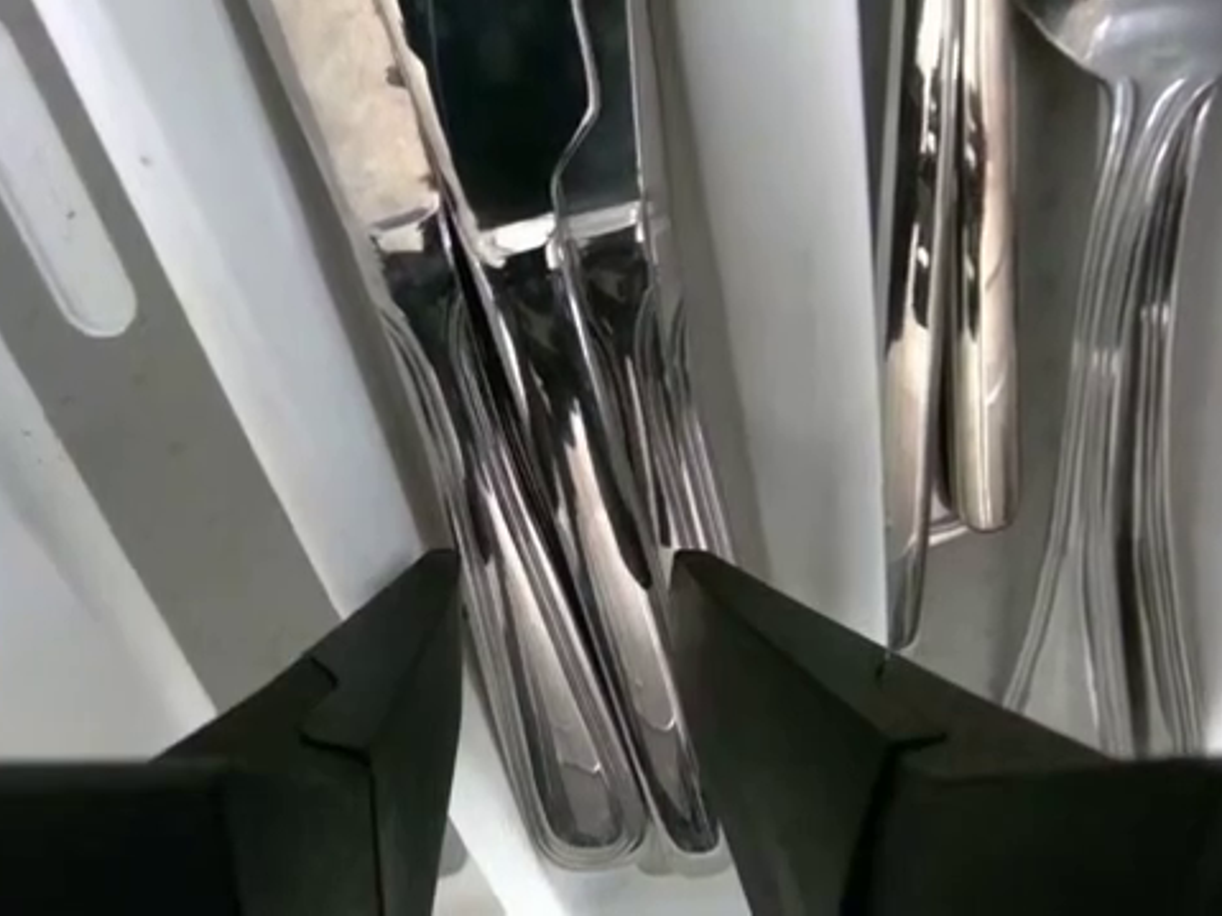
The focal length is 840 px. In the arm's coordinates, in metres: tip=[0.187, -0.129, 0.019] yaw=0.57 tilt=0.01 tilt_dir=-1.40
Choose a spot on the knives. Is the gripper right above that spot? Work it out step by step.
Knives: pixel (554, 458)
Where the gripper would land: (563, 571)
Gap right in the image ~ -0.002 m
Gap up in the image ~ 0.017 m
Image right, in the arm's axes = (cos(yaw), sin(yaw)) = (cos(0.57), sin(0.57)) = (0.842, 0.540)
Image up, in the arm's axes = (-sin(yaw), cos(yaw)) = (-0.540, 0.842)
Move = gap right * image right + gap up * image up = -0.002 * (0.842, 0.540) + 0.017 * (-0.540, 0.842) = (-0.011, 0.013) m
New position = tip + move = (0.187, -0.129) + (-0.011, 0.013) = (0.176, -0.116) m
Distance to move = sqrt((-0.011)**2 + 0.013**2) = 0.017 m
Lined up (within 0.02 m)? 0.017 < 0.02, so yes
